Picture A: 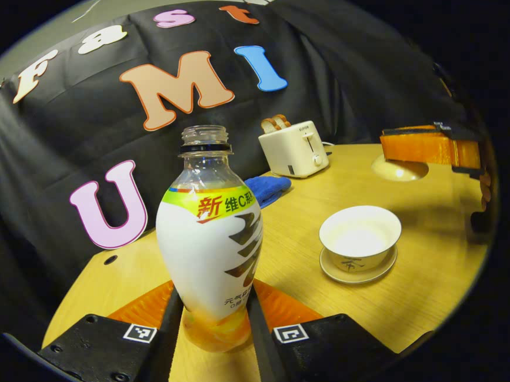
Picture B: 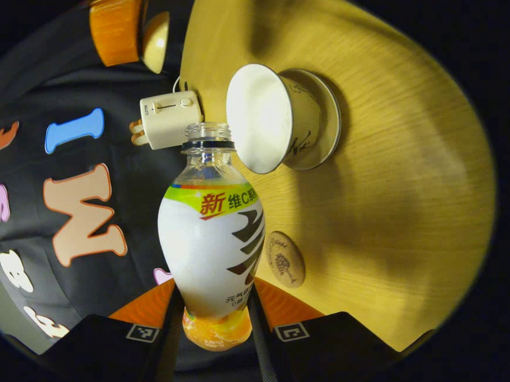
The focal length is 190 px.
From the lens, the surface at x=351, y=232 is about 6.2 inches away.
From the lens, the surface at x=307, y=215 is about 8.3 inches away.
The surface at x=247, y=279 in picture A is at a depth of 3.5 inches.
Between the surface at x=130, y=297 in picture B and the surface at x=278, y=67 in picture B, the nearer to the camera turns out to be the surface at x=278, y=67 in picture B.
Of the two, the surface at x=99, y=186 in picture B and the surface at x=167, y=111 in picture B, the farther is the surface at x=99, y=186 in picture B.
